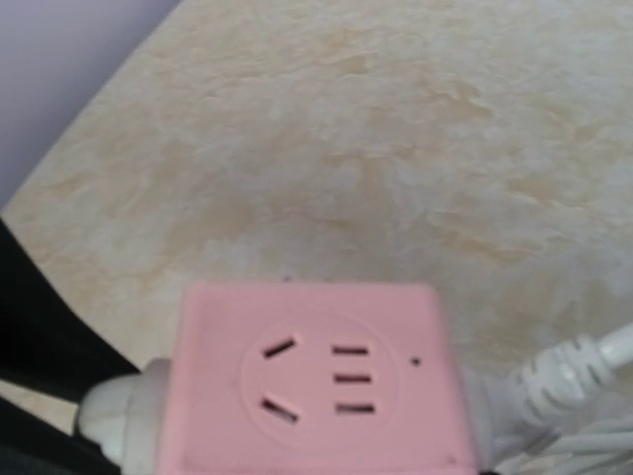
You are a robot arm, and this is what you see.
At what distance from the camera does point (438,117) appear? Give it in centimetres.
About 36.7 centimetres.
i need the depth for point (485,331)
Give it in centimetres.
About 27.3 centimetres.
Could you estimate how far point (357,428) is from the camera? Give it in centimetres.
About 8.9 centimetres.
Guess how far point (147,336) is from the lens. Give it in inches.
About 14.2 inches.
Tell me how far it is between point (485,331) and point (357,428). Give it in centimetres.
About 20.4 centimetres.
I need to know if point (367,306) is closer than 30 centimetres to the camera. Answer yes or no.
Yes.
